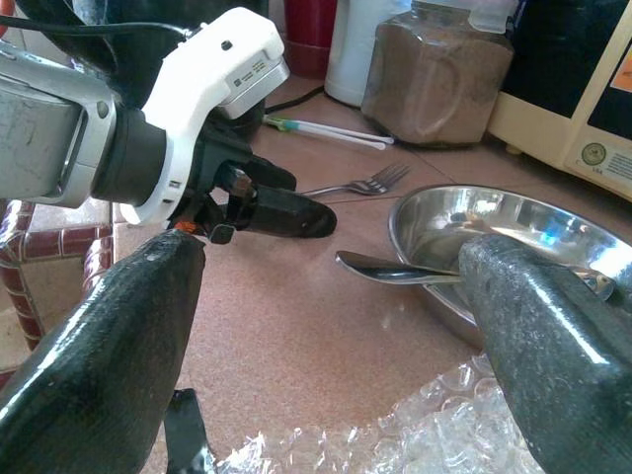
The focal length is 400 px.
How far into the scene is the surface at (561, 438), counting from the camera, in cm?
6.2
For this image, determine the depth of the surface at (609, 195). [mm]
380
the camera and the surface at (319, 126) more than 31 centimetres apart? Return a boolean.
true
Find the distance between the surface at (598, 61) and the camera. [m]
0.328
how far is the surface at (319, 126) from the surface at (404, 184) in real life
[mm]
128
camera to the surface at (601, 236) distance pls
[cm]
24.6
